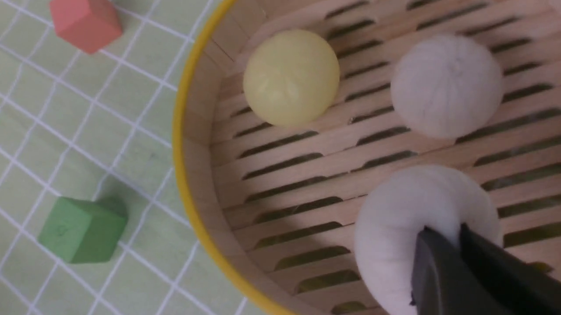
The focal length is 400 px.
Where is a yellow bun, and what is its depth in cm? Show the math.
Position in the image: (291, 76)
Endpoints: (248, 104), (334, 53)
Apparent size = sqrt((334 - 248)^2 + (104 - 53)^2) = 100 px
True size ≈ 5.5 cm
Depth = focal length * true size / apparent size = 400 * 5.5 / 100 = 22.0 cm
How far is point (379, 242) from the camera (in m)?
0.12
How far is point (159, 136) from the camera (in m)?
0.32
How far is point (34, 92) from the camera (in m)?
0.39
